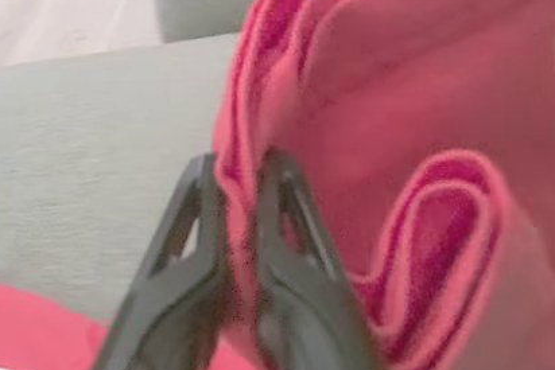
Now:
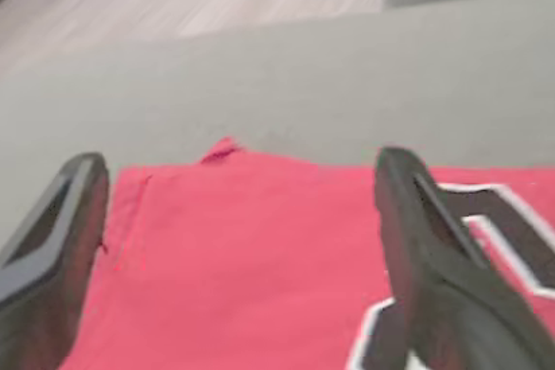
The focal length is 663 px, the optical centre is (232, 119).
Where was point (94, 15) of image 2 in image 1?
out of view
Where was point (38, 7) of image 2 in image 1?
out of view
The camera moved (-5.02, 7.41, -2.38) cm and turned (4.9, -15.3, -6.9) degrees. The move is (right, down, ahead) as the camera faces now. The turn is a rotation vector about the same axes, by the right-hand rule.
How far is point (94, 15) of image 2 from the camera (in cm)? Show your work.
Same point in image 1: out of view, so can't triangulate
Depth ≈ 189.4 cm
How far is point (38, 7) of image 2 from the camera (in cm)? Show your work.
Same point in image 1: out of view, so can't triangulate
Depth ≈ 217.9 cm
